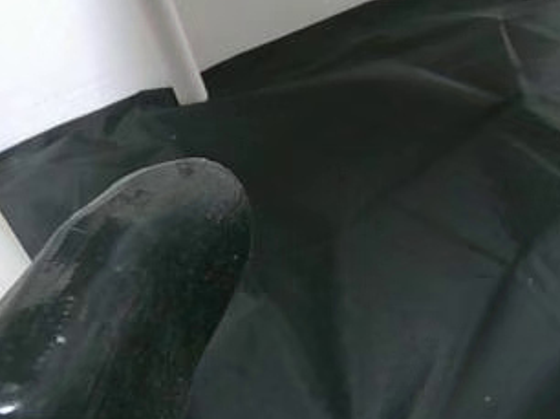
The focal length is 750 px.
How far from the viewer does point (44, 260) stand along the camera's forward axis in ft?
0.236

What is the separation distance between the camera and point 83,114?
0.720 m

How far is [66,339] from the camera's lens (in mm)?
65

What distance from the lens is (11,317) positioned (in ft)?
0.215

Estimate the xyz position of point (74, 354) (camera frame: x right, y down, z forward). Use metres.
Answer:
(-0.016, 0.012, 0.064)

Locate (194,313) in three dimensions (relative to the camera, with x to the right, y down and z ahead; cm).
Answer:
(-0.9, 1.1, 8.1)

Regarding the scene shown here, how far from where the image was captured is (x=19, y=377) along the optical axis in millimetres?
61

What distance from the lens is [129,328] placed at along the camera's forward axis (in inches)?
2.72

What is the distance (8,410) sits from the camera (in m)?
0.060

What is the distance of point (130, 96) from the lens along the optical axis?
72.3cm

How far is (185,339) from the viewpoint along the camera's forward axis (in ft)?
0.262

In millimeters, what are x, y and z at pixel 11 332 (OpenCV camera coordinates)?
(-21, 10, 64)
